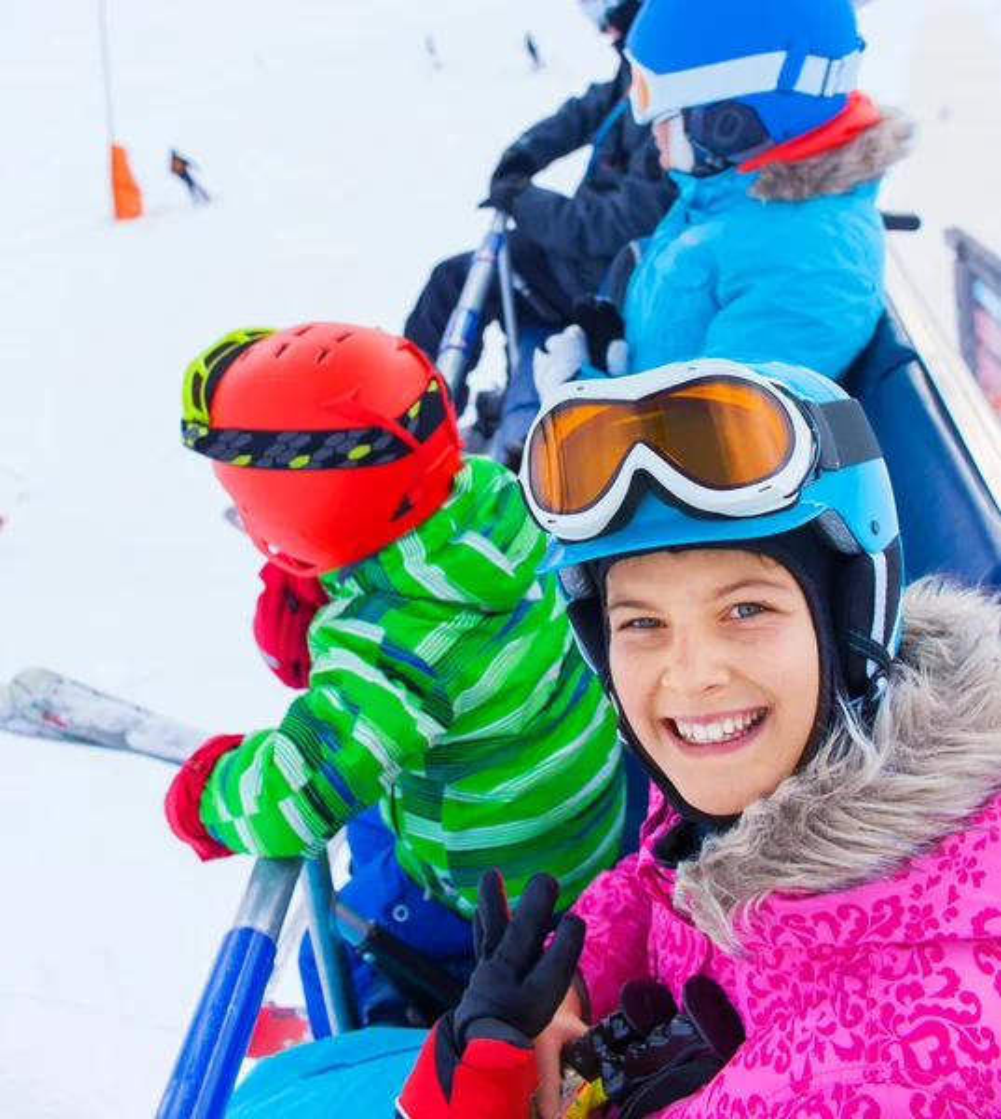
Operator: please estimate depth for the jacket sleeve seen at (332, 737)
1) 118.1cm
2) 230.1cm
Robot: 1)
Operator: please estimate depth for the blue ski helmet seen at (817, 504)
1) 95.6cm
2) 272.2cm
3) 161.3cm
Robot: 1)
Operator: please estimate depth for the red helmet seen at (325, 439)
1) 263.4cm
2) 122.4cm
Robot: 2)
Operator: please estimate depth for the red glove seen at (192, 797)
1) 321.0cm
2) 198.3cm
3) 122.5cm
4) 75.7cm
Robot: 3)
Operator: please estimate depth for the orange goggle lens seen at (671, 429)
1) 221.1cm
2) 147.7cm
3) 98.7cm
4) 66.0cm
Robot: 3)
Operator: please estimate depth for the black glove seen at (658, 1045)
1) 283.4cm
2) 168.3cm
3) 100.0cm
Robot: 3)
